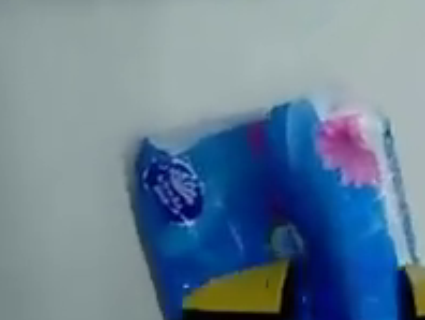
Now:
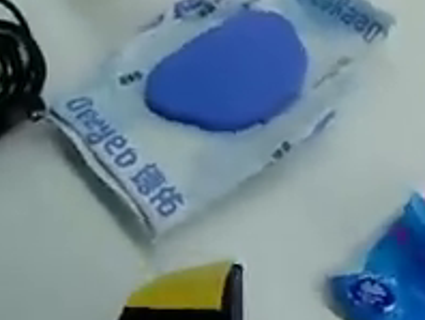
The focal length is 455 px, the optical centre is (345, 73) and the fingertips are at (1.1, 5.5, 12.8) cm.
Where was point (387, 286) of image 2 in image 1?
[202, 194]
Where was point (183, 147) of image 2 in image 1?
out of view
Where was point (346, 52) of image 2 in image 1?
out of view
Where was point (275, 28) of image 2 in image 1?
out of view
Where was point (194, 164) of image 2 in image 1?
out of view
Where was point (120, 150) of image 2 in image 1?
out of view
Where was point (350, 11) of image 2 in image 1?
out of view
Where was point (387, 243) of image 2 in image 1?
[232, 141]
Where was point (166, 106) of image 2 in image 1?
out of view
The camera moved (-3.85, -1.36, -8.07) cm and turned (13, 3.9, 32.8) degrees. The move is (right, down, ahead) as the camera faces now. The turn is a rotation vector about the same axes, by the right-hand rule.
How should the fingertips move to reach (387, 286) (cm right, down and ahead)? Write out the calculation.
In image 1: (202, 194)
Lens distortion: too large to triangulate
Depth ≈ 20.2 cm
Right of the camera ≈ 2.0 cm
Down from the camera ≈ 10.3 cm
From the fingertips = (right, down, depth) − fingertips = (2.0, 10.3, 20.2) − (1.1, 5.5, 12.8) = (0.9, 4.8, 7.4) cm
Between the fingers? no
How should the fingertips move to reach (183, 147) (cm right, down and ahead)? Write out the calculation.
In image 1: out of view, so can't triangulate
Depth ≈ 22.9 cm
Right of the camera ≈ -8.6 cm
Down from the camera ≈ 3.9 cm
From the fingertips = (right, down, depth) − fingertips = (-8.6, 3.9, 22.9) − (1.1, 5.5, 12.8) = (-9.7, -1.6, 10.1) cm
Between the fingers? no
